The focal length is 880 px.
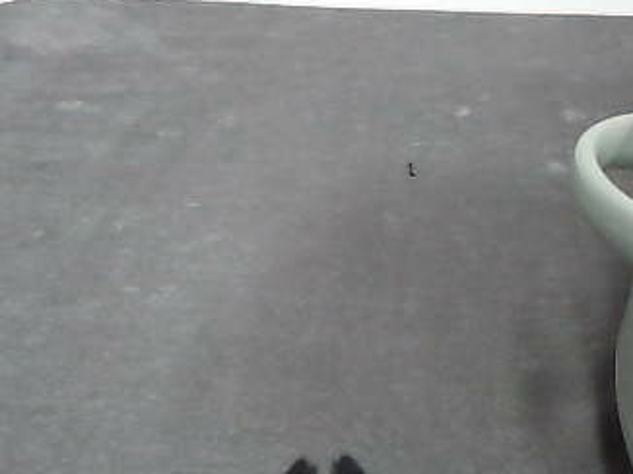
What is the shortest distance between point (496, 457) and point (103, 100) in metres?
0.37

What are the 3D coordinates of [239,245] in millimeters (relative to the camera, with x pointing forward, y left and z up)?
(409, 35, -4)

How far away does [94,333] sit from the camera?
1.151ft

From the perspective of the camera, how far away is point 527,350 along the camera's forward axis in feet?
1.11

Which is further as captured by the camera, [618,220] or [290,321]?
[290,321]

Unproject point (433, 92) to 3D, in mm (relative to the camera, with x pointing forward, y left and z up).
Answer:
(576, -77, 94)

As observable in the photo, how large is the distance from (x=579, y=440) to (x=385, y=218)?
6.47 inches

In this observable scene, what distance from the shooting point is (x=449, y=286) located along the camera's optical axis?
1.244 ft

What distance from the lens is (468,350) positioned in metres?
0.34

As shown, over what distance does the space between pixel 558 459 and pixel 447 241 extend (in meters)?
0.14

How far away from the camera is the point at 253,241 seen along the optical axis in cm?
41.2

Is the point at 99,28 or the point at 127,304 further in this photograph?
the point at 99,28

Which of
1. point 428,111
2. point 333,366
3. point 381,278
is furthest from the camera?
point 428,111

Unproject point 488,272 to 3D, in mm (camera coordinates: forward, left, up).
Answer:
(387, -76, -16)

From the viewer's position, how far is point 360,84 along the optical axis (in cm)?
59.2

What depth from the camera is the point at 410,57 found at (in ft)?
2.09

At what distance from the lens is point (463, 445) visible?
0.29 meters

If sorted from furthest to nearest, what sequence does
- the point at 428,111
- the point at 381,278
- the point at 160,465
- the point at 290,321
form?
the point at 428,111 > the point at 381,278 > the point at 290,321 > the point at 160,465

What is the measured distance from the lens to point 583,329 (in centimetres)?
35.1

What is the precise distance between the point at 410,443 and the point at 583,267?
14.1cm

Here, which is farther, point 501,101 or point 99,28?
point 99,28

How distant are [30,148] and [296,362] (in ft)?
0.80

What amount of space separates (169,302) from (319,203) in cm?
10.8
